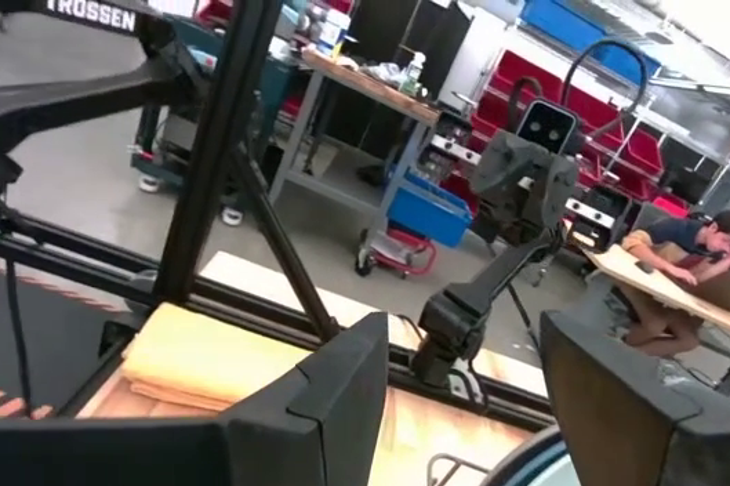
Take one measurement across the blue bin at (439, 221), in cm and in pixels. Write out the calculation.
Physical size ≈ 31.1 cm
Edges: (420, 234), (442, 189)
Size in pixels = √((442 − 420)² + (234 − 189)²) = 50 px
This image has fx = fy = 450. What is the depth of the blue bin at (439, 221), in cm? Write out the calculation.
Depth = focal length × physical size / size in pixels = 450 × 31.1 / 50 = 279.9 cm
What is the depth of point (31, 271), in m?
0.539
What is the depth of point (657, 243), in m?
2.551
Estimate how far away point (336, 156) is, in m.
2.978
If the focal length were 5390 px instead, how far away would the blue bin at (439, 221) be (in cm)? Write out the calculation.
Depth = focal length × physical size / size in pixels = 5390 × 31.1 / 50 = 3352.6 cm
